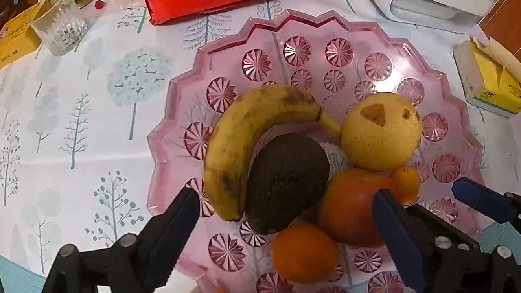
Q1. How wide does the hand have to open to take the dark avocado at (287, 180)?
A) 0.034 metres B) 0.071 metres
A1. B) 0.071 metres

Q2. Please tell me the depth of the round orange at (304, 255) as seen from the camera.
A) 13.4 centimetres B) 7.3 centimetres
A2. A) 13.4 centimetres

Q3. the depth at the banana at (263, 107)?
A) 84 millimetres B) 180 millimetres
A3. B) 180 millimetres

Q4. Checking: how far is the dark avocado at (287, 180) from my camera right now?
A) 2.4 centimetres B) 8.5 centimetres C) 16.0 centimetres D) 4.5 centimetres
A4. C) 16.0 centimetres

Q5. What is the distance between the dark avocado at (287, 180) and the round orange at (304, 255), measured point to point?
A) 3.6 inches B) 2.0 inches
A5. B) 2.0 inches

